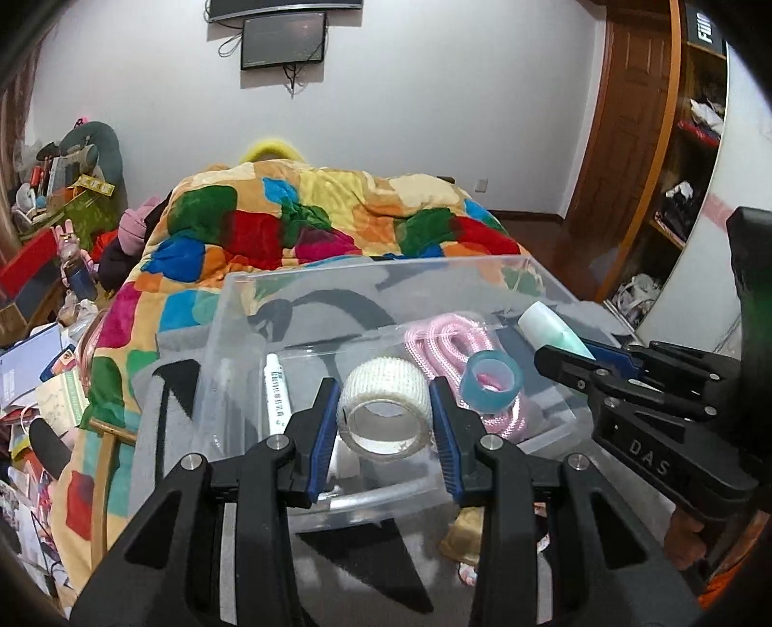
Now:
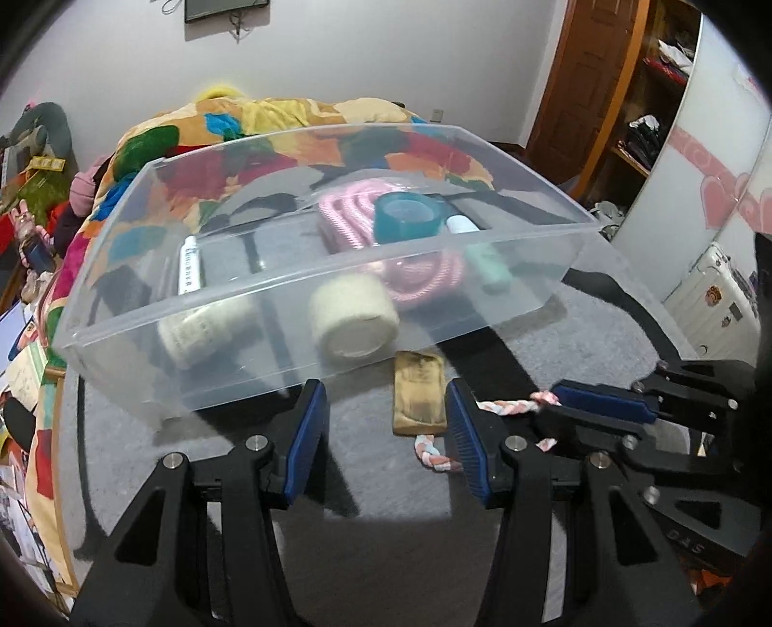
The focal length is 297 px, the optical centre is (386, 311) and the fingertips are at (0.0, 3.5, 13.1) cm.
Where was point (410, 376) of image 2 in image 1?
[468, 518]
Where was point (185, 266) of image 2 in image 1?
[274, 393]
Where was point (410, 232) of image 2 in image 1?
[495, 397]
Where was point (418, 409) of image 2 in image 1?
[461, 544]
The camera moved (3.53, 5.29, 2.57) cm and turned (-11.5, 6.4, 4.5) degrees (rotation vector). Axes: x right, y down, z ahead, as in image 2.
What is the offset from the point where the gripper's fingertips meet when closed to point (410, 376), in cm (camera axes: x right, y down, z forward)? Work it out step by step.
Match in image 1: (468, 518)
Lens distortion: too large to triangulate
Estimated depth: about 13.3 cm
Right of the camera = (x - centre x) * depth / focal length = (410 - 386) * 13.3 / 297 = 1.1 cm
Down from the camera = (y - centre y) * depth / focal length = (376 - 311) * 13.3 / 297 = 2.9 cm
From the fingertips = (right, down, depth) - fingertips = (1.1, 2.9, 13.3) - (0.0, 3.5, 13.1) = (1.1, -0.6, 0.2) cm
Between the fingers? yes
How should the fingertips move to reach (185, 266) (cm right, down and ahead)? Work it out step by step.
Match in image 1: (274, 393)
Lens distortion: too large to triangulate
Estimated depth: about 16.0 cm
Right of the camera: about -13.1 cm
Down from the camera: about -2.9 cm
From the fingertips = (right, down, depth) - fingertips = (-13.1, -2.9, 16.0) - (0.0, 3.5, 13.1) = (-13.1, -6.4, 2.9) cm
Between the fingers? no
